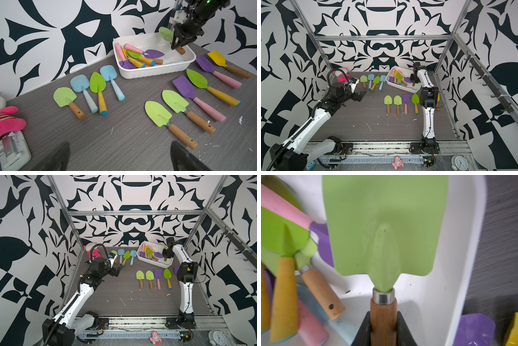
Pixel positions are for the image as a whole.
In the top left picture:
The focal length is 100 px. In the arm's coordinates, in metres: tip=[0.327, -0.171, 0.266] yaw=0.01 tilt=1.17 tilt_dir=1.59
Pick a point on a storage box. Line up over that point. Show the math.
Storage box: at (151, 72)
Where the gripper would land: (121, 170)
Gap right in the picture ≈ 0.139 m
Gap up in the picture ≈ 0.315 m
Picture right, in the arm's axes = (cos(yaw), sin(yaw)) = (cos(0.01), sin(0.01)) = (1.000, 0.010)
Picture up, in the arm's axes = (-sin(yaw), cos(yaw)) = (-0.010, 1.000)
Move = gap right * picture right + gap up * picture up = 0.139 * (1.000, 0.010) + 0.315 * (-0.010, 1.000) = (0.136, 0.316) m
Goal = tip + move = (0.327, -0.171) + (0.136, 0.316) = (0.463, 0.145) m
Length of the move = sqrt(0.136^2 + 0.316^2) = 0.344 m
Lined up before the move (within 0.02 m)? 0.344 >= 0.02, so no
